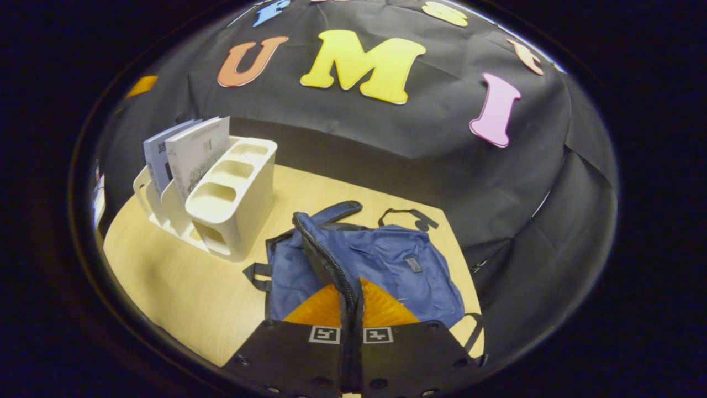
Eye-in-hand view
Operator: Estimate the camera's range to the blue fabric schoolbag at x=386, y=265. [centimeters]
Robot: approx. 37.3 centimeters
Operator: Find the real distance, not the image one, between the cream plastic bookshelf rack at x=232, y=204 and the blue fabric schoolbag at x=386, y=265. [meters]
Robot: approx. 0.325 meters
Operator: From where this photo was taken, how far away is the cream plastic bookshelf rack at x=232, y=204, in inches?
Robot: approx. 9.4 inches
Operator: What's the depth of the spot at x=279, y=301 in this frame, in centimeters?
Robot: approx. 27.1 centimeters
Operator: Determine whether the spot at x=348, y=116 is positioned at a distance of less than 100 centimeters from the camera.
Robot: yes
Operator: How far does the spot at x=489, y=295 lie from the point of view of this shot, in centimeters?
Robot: approx. 63.6 centimeters
